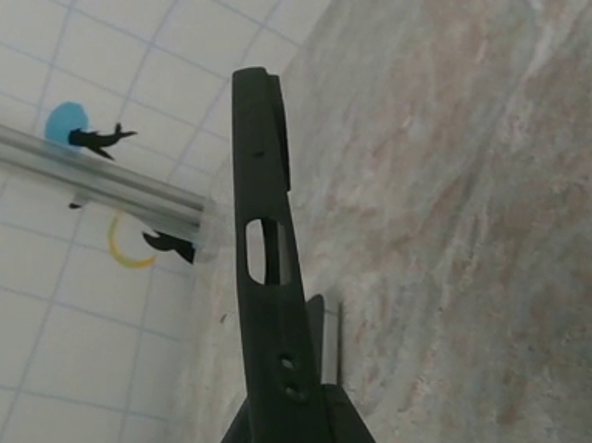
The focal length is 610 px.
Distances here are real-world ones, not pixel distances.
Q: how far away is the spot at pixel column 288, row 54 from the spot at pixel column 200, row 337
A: That's roughly 263mm.
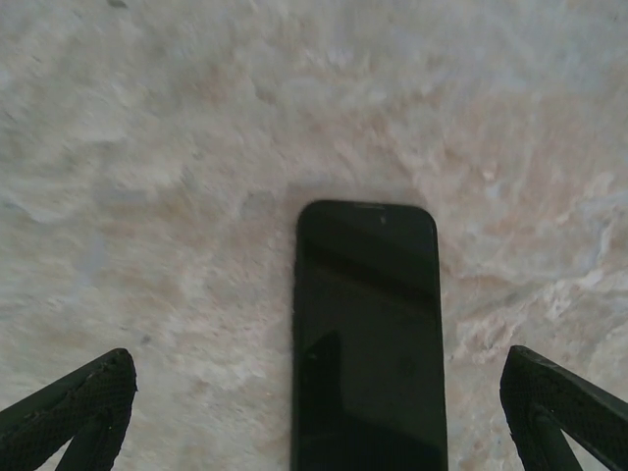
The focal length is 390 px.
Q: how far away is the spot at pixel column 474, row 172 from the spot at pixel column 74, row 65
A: That's roughly 230mm.
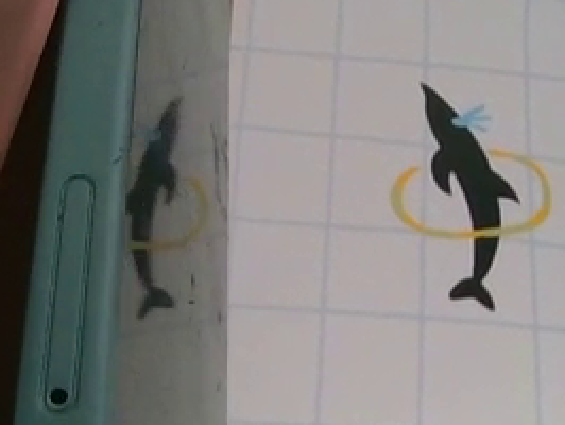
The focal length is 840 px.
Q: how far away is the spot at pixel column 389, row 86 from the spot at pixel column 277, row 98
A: That's roughly 96mm.
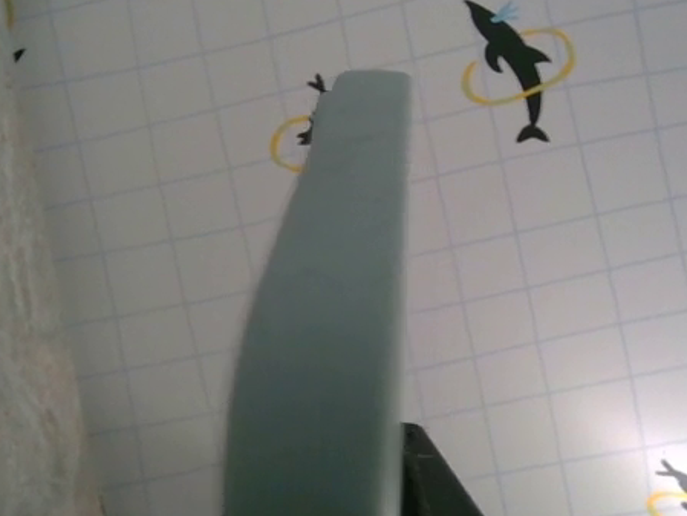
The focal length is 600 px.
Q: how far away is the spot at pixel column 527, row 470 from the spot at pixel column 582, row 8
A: That's roughly 550mm.
